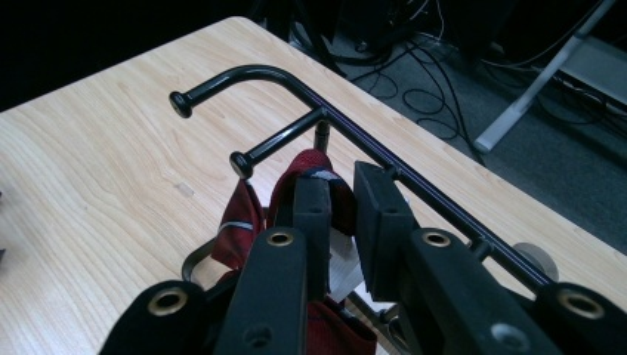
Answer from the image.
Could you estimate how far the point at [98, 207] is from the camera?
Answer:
roughly 0.313 m
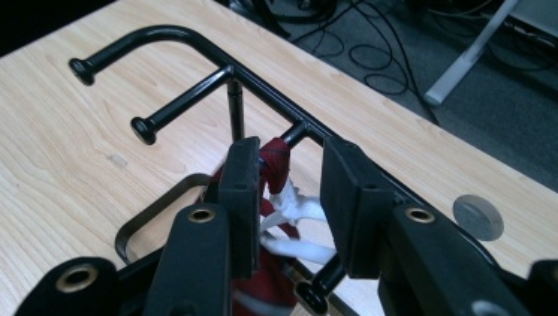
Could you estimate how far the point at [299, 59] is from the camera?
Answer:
roughly 0.433 m
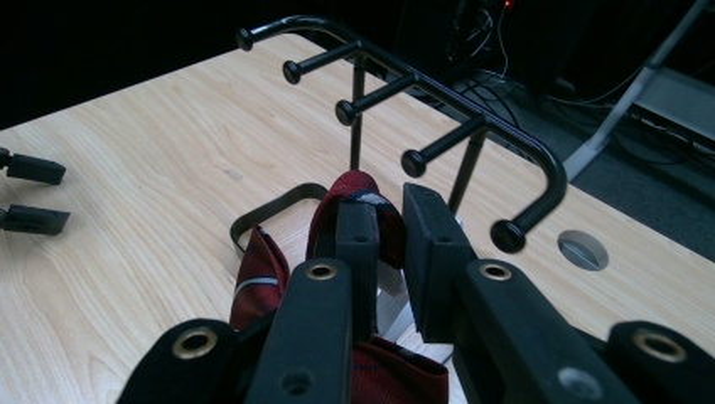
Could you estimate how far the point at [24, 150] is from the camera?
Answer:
roughly 0.393 m
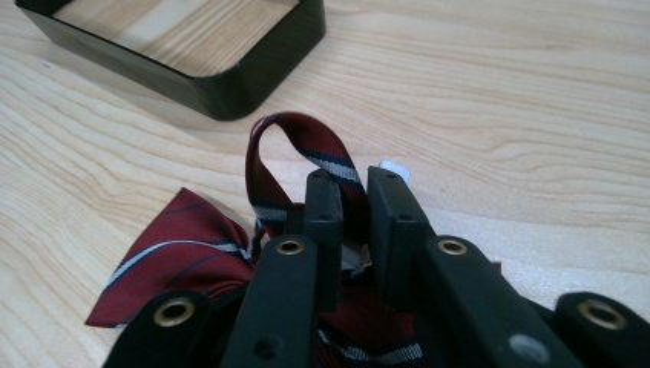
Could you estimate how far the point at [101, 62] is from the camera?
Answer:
roughly 0.208 m
